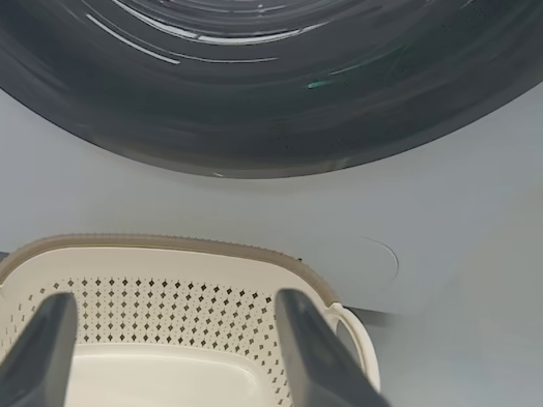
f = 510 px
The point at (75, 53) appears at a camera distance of 29.1 centimetres.
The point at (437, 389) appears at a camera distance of 57.2 centimetres.
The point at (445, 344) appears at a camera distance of 62.1 centimetres.
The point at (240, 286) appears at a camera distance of 43.2 centimetres.
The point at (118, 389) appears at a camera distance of 42.4 centimetres.
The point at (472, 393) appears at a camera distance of 58.4 centimetres.
